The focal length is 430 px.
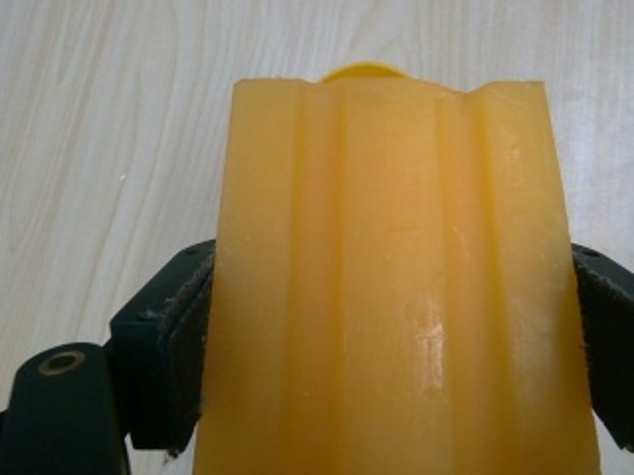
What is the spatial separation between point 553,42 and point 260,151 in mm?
195

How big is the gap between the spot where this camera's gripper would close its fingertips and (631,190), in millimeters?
148

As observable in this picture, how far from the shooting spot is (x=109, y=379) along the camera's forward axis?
0.063m

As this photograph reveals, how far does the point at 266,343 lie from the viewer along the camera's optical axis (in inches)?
2.98

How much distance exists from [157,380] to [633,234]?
202mm

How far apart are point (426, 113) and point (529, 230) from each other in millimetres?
30

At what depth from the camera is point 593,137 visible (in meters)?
0.193

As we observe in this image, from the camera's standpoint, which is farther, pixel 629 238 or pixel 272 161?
pixel 629 238

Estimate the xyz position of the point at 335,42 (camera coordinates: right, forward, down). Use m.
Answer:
(0.010, 0.228, -0.104)

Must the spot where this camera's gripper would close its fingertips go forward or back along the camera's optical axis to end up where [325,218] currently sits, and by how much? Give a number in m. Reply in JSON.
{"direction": "back", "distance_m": 0.033}

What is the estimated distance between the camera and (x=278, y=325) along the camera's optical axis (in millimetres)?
76

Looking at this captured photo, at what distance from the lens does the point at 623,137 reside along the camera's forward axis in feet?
0.626

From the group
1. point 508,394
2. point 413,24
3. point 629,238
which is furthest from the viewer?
point 413,24

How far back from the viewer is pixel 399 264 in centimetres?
7.6

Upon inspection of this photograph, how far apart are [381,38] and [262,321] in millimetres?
194

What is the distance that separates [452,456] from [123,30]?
27.5cm

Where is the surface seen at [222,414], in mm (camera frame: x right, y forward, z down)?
(-16, 74, 30)

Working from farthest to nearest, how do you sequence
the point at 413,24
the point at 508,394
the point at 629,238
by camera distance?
1. the point at 413,24
2. the point at 629,238
3. the point at 508,394

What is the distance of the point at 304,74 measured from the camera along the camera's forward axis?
22.8 centimetres

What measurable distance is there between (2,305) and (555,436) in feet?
0.856

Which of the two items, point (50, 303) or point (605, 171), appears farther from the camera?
point (50, 303)

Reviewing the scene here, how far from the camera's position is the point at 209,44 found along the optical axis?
0.792 feet

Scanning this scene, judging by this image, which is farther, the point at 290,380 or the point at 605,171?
the point at 605,171

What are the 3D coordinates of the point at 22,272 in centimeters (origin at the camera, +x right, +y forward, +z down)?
(-15.4, 23.5, 1.8)

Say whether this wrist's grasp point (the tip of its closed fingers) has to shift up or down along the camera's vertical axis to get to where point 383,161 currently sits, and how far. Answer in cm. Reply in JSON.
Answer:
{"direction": "up", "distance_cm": 2.2}

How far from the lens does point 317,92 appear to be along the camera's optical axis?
3.47 inches

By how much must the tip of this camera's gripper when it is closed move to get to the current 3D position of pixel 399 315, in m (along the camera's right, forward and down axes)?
(-0.003, -0.039, 0.006)
